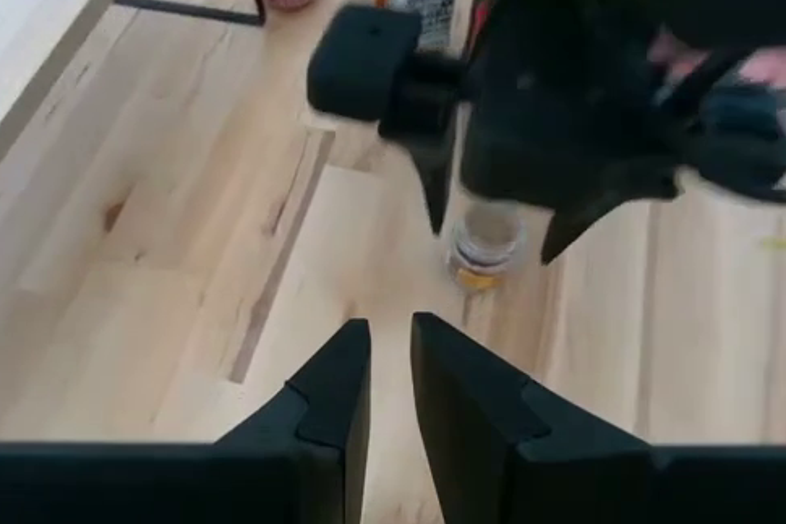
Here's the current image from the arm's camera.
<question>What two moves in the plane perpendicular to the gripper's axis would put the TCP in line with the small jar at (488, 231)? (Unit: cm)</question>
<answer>7.1 to the right, 3.2 down</answer>
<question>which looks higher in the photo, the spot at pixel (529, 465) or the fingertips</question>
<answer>the fingertips</answer>
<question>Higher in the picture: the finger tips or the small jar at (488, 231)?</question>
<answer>the small jar at (488, 231)</answer>
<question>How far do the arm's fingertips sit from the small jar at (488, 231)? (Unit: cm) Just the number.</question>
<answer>19.7</answer>
